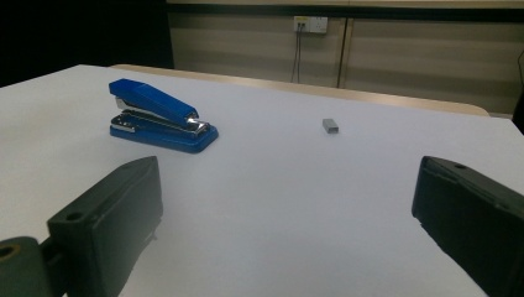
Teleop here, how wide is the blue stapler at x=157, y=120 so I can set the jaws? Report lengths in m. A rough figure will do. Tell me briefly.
The real width of the blue stapler at x=157, y=120 is roughly 0.06 meters.

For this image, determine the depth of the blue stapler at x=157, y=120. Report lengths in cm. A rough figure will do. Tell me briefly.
From the lens, the blue stapler at x=157, y=120 is about 31 centimeters away.

